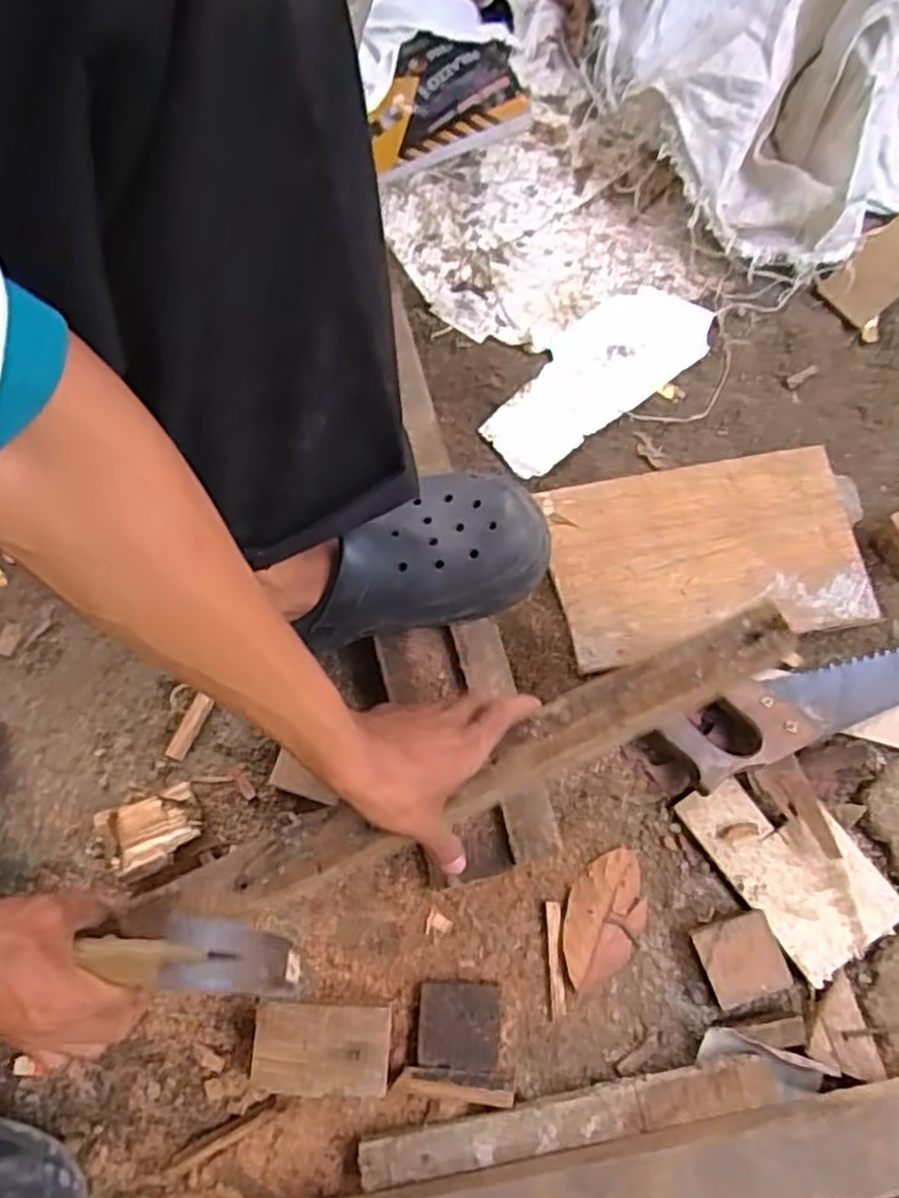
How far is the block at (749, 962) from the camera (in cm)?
60.0
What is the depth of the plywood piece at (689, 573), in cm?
67.0
